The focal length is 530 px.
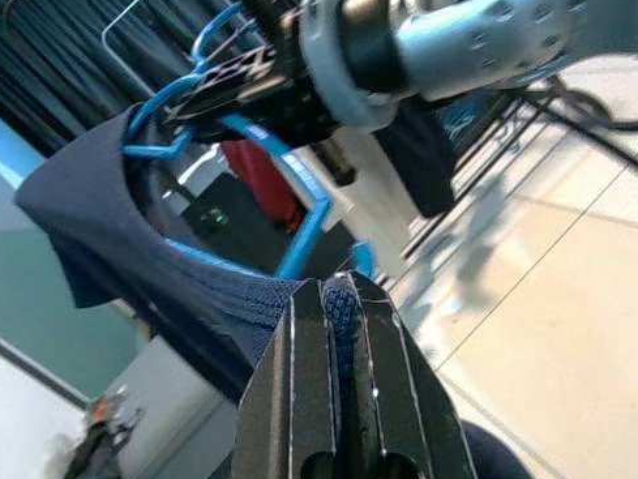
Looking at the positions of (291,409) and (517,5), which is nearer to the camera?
(291,409)

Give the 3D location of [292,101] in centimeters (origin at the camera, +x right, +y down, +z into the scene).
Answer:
(-1.3, -6.6, 25.1)

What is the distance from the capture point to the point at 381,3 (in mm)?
220

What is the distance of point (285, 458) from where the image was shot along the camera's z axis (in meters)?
0.065

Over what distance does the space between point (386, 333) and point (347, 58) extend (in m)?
0.170

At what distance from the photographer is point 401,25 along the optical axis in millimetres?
216

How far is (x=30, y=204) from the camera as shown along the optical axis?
1.202 feet

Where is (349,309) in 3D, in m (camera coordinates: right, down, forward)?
(0.005, 0.012, 0.093)

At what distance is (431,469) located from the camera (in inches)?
2.58

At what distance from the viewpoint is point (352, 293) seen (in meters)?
0.097

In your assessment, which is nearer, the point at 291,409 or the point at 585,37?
the point at 291,409

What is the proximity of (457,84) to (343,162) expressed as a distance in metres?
0.104

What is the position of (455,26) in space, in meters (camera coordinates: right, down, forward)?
(0.052, -0.082, 0.202)

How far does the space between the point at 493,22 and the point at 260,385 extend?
0.561 ft

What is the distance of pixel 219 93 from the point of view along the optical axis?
27.8 centimetres

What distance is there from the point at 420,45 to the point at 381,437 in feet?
0.592

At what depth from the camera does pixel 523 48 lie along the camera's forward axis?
0.198 metres

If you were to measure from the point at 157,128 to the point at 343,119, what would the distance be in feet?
0.452

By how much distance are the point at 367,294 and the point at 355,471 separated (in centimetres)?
3.2

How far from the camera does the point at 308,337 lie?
3.28 inches
